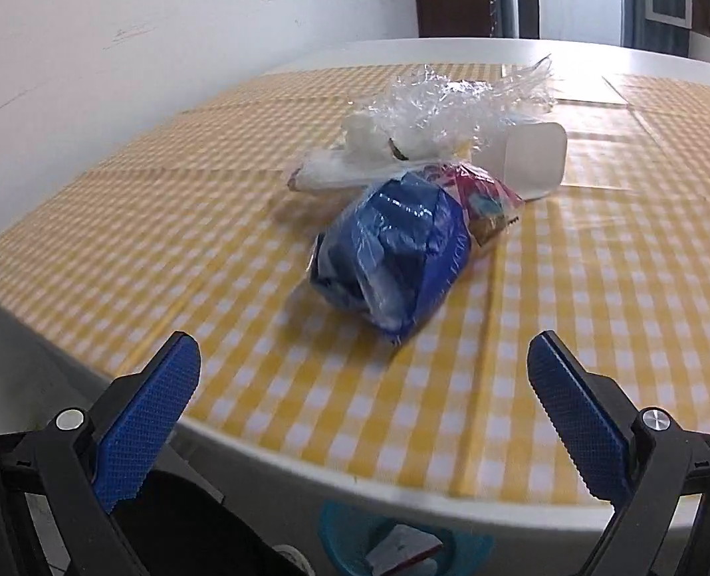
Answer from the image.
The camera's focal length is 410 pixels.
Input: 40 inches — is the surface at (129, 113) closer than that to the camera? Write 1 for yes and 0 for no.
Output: 1
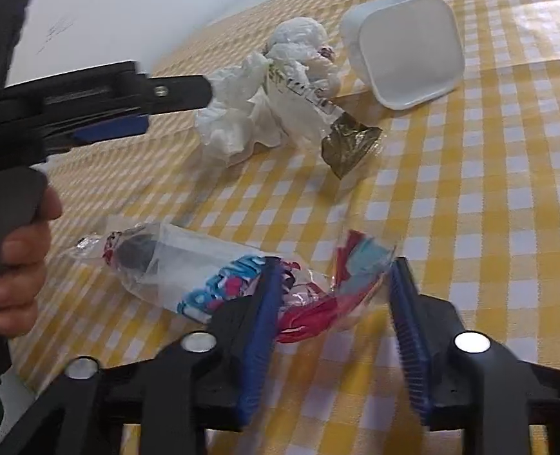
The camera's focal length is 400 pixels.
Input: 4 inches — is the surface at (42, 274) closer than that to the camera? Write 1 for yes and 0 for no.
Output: 0
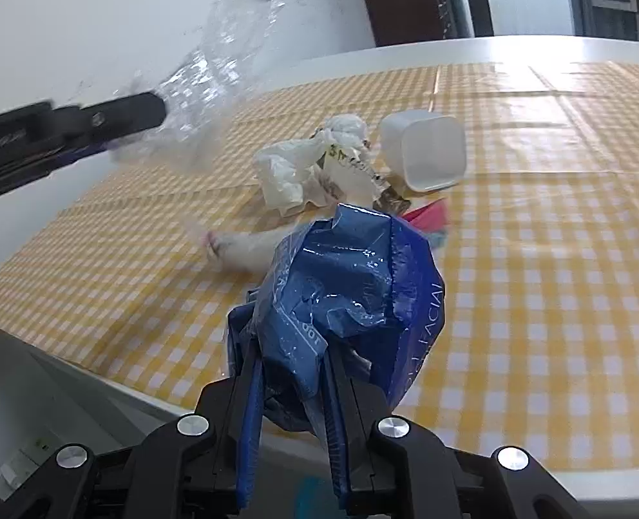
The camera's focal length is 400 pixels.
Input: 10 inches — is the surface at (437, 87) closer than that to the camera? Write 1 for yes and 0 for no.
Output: 0
